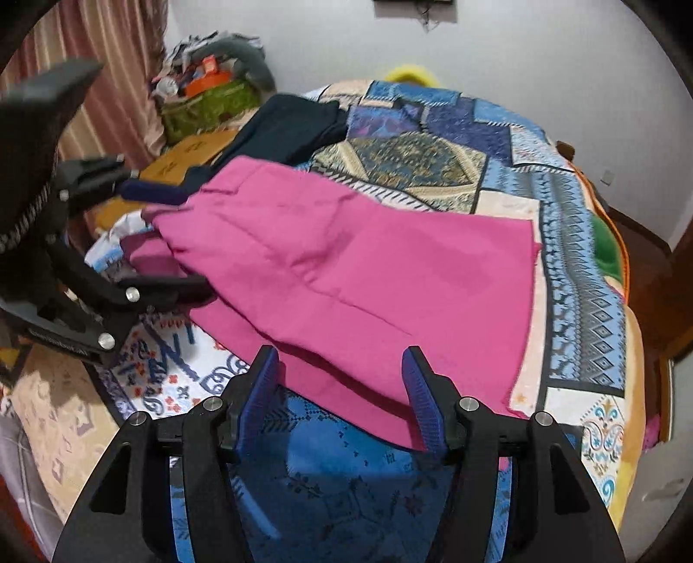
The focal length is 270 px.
- I want the depth gap: how far behind the surface at (346,238) is the surface at (408,69)?
- by 0.821 m
- If I'm looking through this camera, how far away is the surface at (186,111)?
- It's 1.174 m away.
- Let me know the depth of the surface at (438,85).
- Its depth is about 1.031 m.
- Is the surface at (424,502) nearer the camera than the surface at (557,234), or is it the reverse?
- It looks like the surface at (424,502) is nearer.
- Is the surface at (398,219) more than 0.1 m from where the picture was taken? (yes/no)
- yes
- How much distance lies between the surface at (557,234) and the surface at (398,219), point to point?
- About 0.228 m.
